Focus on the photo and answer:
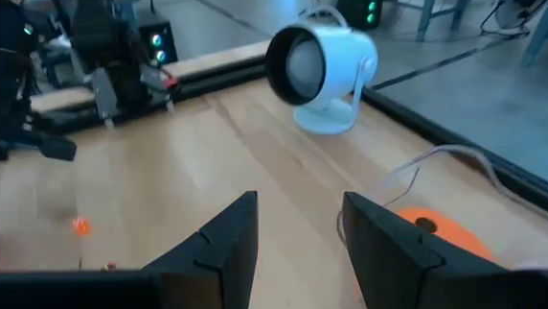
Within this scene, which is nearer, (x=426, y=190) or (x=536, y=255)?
(x=536, y=255)

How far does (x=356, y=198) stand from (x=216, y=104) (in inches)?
20.14

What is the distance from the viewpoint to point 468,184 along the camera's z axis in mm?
397

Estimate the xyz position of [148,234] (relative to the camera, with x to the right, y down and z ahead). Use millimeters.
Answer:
(-144, 92, 359)

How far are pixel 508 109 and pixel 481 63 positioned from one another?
743 millimetres

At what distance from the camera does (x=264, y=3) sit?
4139mm

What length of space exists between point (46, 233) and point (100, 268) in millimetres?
96

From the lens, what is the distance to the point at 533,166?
5.348 feet

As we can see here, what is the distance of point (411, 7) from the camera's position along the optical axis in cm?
340.2

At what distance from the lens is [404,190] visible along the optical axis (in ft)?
1.296

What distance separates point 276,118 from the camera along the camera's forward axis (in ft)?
1.755

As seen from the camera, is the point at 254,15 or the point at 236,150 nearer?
the point at 236,150

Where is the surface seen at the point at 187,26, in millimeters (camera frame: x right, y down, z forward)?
(-973, -1436, 3482)

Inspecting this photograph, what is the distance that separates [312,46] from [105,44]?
0.315m

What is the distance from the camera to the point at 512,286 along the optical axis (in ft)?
0.139

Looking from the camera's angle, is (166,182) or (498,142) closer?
(166,182)

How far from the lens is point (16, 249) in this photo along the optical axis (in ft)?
1.144

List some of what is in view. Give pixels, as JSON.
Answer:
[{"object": "container", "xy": [449, 235]}]
